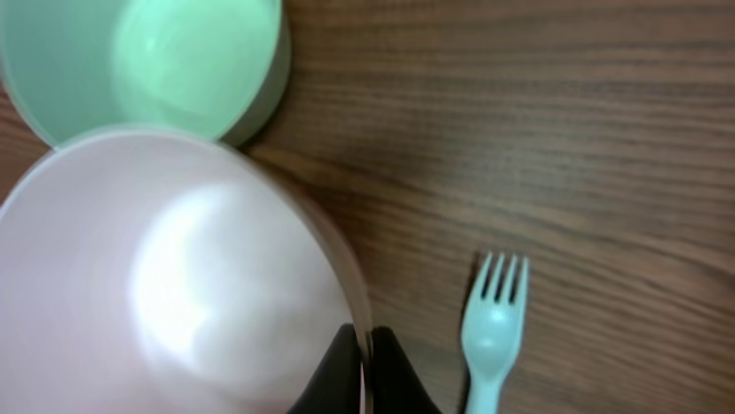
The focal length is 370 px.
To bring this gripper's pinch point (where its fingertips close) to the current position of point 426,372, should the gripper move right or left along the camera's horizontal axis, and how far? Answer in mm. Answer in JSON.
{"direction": "right", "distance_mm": 28}

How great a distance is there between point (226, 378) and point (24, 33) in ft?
0.530

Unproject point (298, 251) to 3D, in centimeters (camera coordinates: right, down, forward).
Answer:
(-2.4, 1.5, 12.9)

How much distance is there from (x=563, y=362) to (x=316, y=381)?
0.143 m

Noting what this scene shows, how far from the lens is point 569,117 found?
0.163 m

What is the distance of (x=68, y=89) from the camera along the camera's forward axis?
0.534 ft

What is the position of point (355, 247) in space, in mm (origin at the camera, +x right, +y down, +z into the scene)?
(-6, 19, 178)

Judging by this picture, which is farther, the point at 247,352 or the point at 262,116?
the point at 262,116

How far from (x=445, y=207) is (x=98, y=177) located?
0.430ft

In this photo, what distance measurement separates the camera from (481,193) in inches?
6.64

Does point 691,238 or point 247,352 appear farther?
point 691,238

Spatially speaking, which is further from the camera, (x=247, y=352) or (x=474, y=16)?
(x=474, y=16)

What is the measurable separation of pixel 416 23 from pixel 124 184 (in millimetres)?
137

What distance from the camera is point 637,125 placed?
0.522ft

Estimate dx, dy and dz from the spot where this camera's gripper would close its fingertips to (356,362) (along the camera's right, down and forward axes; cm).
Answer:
(-0.2, -0.2, -1.9)

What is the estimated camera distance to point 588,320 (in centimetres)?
16.3

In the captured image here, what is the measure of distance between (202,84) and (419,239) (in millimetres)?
131

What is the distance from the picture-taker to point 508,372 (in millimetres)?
165

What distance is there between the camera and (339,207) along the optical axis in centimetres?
17.8

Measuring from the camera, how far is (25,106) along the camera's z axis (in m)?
0.145

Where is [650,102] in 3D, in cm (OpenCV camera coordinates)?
(12.1, -4.5, 15.8)

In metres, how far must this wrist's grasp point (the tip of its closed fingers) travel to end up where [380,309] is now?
0.082

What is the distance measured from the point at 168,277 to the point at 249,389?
5.0 cm

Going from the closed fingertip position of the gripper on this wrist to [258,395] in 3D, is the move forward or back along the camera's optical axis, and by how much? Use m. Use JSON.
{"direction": "forward", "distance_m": 0.037}

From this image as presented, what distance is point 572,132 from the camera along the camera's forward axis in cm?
16.3
